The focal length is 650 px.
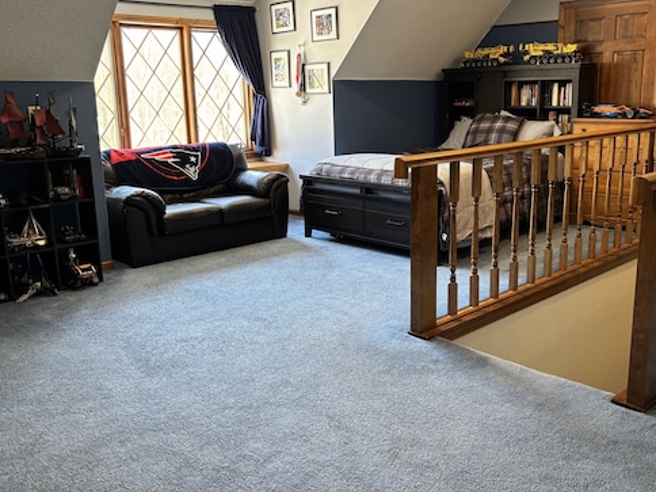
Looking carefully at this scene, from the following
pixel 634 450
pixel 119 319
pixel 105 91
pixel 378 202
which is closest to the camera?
pixel 634 450

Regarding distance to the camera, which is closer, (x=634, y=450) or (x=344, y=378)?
(x=634, y=450)

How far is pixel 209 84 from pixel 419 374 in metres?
4.58

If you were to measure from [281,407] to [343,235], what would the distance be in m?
2.80

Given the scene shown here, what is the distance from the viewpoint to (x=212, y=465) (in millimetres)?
2218

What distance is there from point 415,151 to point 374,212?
4.78 feet

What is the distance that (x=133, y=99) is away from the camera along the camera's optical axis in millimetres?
6044

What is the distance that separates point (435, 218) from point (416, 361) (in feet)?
2.22

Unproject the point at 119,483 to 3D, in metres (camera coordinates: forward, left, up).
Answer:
(2.14, 0.67, -0.76)

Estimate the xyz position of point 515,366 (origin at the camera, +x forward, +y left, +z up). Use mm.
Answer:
(2885, -830, -532)

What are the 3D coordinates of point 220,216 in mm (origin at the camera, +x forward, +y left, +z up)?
(5094, 834, 233)

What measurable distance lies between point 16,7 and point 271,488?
3.14 meters

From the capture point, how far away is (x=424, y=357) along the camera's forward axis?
2991mm

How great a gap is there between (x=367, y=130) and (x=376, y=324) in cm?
330

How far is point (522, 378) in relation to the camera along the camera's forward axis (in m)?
2.75

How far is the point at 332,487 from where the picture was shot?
81.6 inches

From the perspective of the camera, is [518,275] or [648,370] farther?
[518,275]

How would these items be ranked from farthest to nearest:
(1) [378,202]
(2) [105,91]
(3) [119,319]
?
(2) [105,91] → (1) [378,202] → (3) [119,319]

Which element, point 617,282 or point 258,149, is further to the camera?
point 258,149

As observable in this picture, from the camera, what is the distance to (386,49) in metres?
6.02

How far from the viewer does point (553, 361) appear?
151 inches

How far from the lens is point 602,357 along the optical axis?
163 inches

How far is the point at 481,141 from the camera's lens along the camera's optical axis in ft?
19.8
